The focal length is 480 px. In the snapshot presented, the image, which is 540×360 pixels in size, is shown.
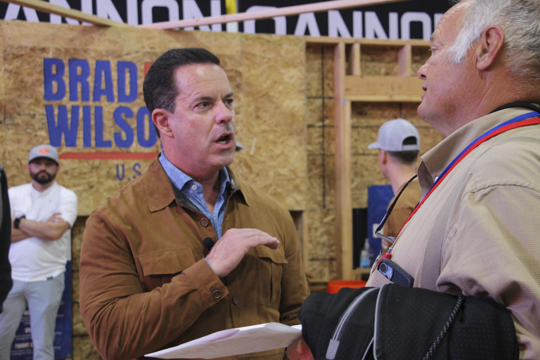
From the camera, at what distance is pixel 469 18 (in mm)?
1327

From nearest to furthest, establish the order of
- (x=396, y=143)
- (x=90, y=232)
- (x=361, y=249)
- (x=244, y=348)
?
(x=244, y=348)
(x=90, y=232)
(x=396, y=143)
(x=361, y=249)

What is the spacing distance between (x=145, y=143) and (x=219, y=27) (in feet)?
6.20

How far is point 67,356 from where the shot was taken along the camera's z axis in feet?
16.3

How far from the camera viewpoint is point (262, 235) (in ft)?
5.45

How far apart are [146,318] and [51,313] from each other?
371 centimetres

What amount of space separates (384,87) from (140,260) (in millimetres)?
4677

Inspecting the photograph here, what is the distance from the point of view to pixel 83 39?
16.3 ft

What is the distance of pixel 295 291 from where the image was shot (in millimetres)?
2064

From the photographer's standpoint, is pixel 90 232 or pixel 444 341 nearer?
pixel 444 341

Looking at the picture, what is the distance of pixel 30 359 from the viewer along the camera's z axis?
5.00 metres

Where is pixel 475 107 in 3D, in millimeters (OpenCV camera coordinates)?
(568, -202, 1331)

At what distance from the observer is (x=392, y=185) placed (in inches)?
145

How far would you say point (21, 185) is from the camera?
4.88 metres

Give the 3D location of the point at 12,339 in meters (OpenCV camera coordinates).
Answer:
(-2.51, 1.55, 4.68)

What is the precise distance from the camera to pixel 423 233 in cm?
120

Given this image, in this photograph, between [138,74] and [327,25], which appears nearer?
[138,74]

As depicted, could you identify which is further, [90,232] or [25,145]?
[25,145]

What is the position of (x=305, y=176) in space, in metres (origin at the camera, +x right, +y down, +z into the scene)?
(0.40, -0.04, 5.48)

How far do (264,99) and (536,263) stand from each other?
4619 millimetres

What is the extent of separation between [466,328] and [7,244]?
268 cm

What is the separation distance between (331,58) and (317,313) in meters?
5.05

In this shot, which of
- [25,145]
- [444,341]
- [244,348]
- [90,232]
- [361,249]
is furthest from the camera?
[361,249]
